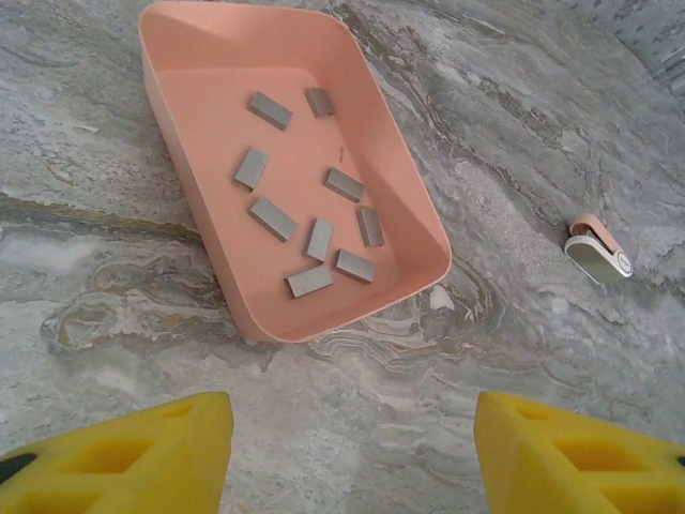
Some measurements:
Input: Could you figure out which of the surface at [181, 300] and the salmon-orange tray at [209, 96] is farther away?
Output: the salmon-orange tray at [209, 96]
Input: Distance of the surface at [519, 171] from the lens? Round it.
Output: 39 centimeters
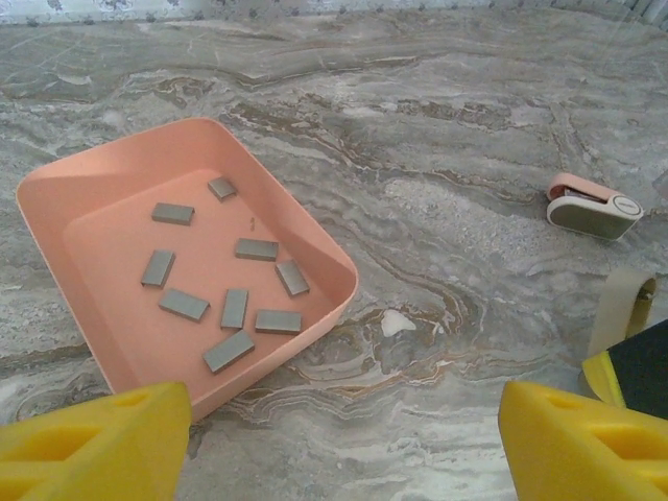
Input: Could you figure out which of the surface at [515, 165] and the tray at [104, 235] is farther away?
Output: the surface at [515, 165]
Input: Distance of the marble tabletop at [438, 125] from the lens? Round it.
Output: 39 centimeters
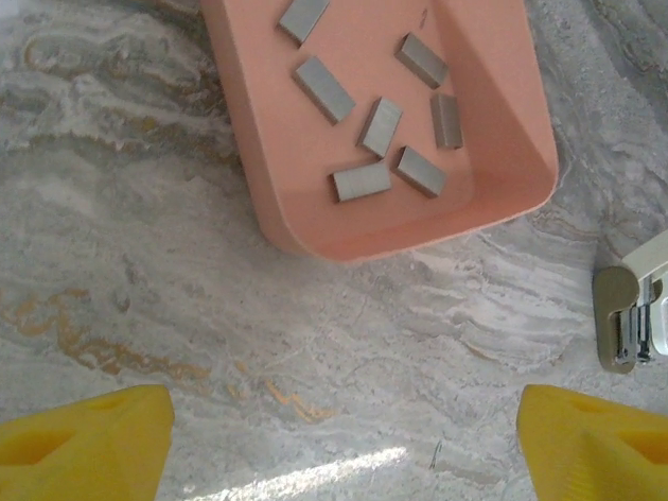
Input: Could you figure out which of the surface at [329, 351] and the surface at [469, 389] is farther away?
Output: the surface at [469, 389]
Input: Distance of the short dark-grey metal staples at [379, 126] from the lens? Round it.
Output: 18 centimeters
